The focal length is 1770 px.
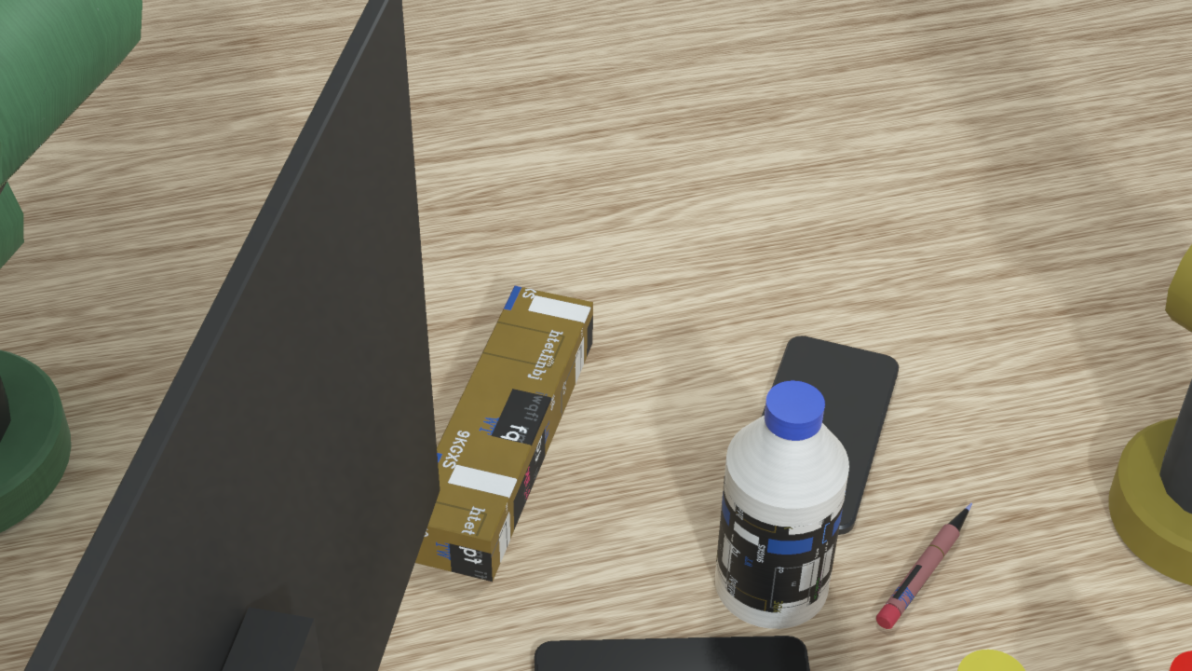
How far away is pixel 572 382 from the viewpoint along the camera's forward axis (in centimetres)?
111.0

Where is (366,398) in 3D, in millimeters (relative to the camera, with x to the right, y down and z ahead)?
(-101, 28, 781)

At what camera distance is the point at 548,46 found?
54.37 inches

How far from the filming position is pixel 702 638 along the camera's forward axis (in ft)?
3.20

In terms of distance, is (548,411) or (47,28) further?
(548,411)

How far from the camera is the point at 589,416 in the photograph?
3.618 ft

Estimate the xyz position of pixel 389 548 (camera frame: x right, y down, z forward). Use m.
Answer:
(-0.101, 0.104, 0.867)

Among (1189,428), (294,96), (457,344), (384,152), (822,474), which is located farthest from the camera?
(294,96)

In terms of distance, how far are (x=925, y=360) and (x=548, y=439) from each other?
0.830 ft

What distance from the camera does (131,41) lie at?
33.09 inches

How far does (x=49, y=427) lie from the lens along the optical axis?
1.04m

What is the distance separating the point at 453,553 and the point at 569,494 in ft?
0.29

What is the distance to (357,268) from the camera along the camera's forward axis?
0.73m

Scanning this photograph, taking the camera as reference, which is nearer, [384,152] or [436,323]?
[384,152]

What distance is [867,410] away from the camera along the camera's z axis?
3.601 feet

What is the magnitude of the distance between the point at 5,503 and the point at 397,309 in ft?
1.11

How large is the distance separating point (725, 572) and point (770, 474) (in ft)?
0.30
